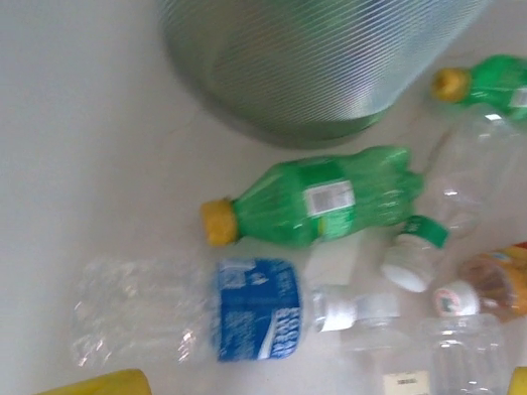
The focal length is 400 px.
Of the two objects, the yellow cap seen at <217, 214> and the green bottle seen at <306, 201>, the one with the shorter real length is the yellow cap.
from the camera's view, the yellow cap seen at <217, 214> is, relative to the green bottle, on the left.
